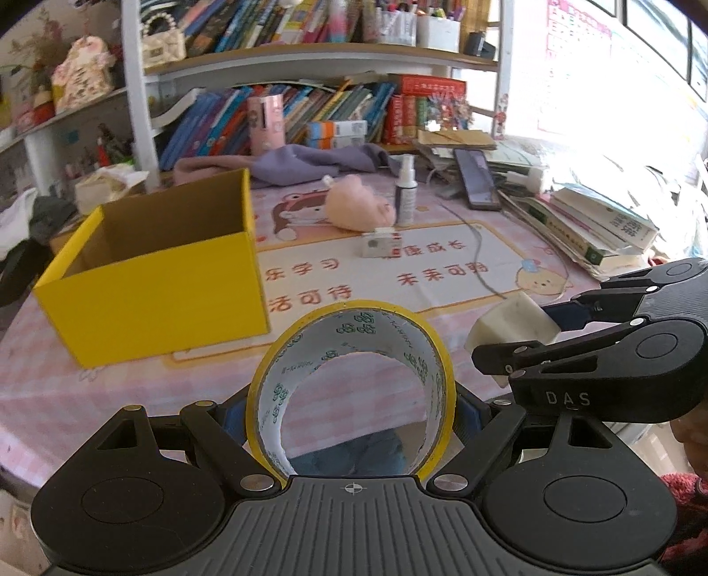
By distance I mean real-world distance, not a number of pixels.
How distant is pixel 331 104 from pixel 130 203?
0.574 meters

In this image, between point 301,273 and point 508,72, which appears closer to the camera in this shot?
point 301,273

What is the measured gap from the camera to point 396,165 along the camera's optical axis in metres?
0.717

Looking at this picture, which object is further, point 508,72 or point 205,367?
point 508,72

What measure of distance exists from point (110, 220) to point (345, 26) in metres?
0.678

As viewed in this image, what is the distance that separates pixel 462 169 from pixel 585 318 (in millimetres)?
527

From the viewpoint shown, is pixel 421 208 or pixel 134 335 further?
pixel 421 208

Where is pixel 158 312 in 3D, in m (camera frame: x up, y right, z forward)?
(-0.006, -0.185, 0.270)

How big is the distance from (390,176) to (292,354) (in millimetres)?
678

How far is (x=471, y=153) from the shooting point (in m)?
0.630

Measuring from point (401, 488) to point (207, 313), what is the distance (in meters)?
0.278

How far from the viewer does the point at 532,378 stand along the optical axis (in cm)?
12.0

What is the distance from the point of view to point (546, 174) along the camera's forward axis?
0.561 metres

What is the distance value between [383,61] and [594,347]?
1.024 m

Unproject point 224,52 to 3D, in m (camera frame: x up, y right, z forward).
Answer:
(0.572, -0.297, 0.539)

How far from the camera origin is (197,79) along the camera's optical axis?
720 millimetres

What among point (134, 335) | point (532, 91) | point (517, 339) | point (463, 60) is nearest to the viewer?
point (517, 339)

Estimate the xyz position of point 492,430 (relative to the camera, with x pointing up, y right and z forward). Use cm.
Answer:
(-3.3, 3.6, 7.9)

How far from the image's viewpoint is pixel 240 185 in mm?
415

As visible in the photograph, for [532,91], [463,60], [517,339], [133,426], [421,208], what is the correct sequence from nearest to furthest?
[133,426], [517,339], [421,208], [463,60], [532,91]

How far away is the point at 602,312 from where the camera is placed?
6.53 inches

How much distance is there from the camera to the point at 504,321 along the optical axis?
0.622 feet

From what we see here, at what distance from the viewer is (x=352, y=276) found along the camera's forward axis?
411mm
